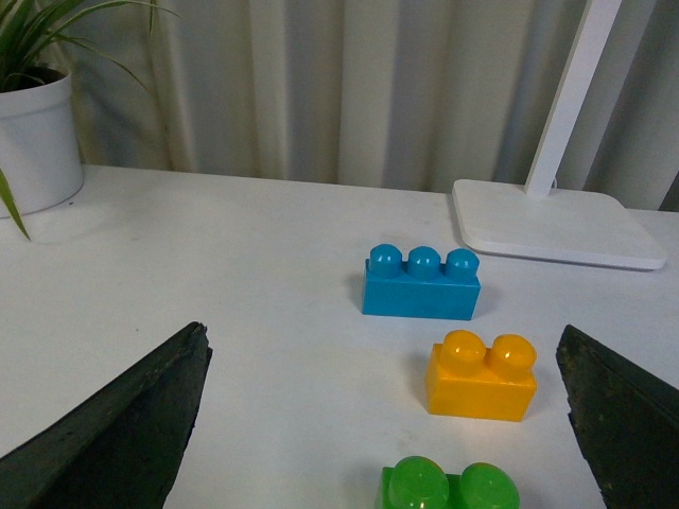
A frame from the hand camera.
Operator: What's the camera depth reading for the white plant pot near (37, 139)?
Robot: 45.4 cm.
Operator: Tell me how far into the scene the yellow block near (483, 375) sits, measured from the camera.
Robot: 26.9 cm.
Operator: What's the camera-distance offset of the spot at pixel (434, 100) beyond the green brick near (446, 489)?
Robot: 40.8 cm.
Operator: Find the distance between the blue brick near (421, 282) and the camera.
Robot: 35.0 cm.
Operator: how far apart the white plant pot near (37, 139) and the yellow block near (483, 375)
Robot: 50.1 cm.
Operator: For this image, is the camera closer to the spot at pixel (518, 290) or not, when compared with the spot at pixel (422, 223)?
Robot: Yep.
